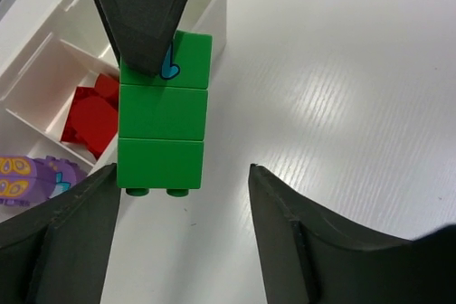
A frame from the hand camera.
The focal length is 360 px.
how wide would u say the green brick seen at [150, 164] is
(in mm) Answer in JSON.
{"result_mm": 17}
how long is the green brick seen at [150, 164]
(in mm) Answer in JSON.
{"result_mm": 30}
Between the green lego seen at [188, 71] and the white tray, which is at greater depth? Answer in JSON.
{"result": "white tray"}
Measure how far the green lego seen at [188, 71] and the purple lego seen at [13, 180] are from each other. (in mm) Answer in JSON.
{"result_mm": 250}
